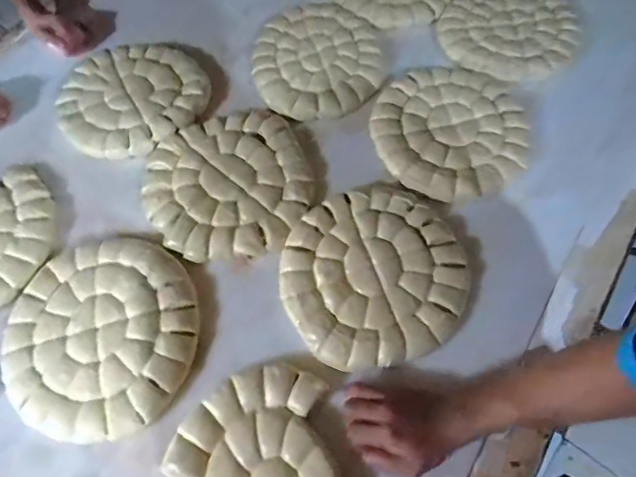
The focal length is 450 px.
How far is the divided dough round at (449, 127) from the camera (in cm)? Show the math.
Edges: (369, 132), (530, 132)
Physical size ≈ 27.2 cm
Apparent size = 530 - 369 = 161 px
Depth = focal length · physical size / apparent size = 450 · 27.2 / 161 = 76.0 cm
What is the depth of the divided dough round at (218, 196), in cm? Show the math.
Edges: (141, 186), (316, 186)
Physical size ≈ 27.9 cm
Apparent size = 316 - 141 = 175 px
Depth = focal length · physical size / apparent size = 450 · 27.9 / 175 = 71.7 cm
